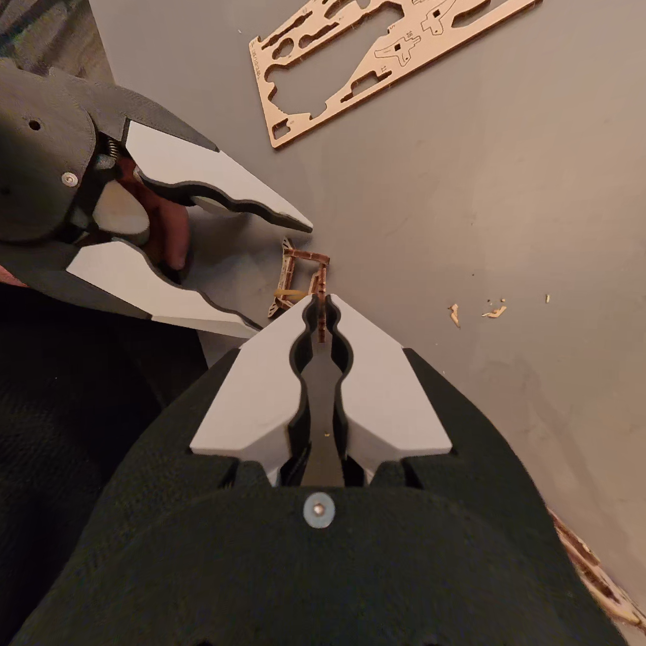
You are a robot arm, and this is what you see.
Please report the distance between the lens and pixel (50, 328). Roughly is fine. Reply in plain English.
Pixel (50, 328) is at a depth of 20 centimeters.
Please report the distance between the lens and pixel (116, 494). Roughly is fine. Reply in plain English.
Pixel (116, 494) is at a depth of 5 centimeters.
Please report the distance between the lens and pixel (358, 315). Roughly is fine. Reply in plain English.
Pixel (358, 315) is at a depth of 11 centimeters.
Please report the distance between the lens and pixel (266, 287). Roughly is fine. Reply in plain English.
Pixel (266, 287) is at a depth of 20 centimeters.
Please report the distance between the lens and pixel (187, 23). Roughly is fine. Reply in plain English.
Pixel (187, 23) is at a depth of 23 centimeters.
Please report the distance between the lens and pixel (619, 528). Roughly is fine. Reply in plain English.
Pixel (619, 528) is at a depth of 12 centimeters.
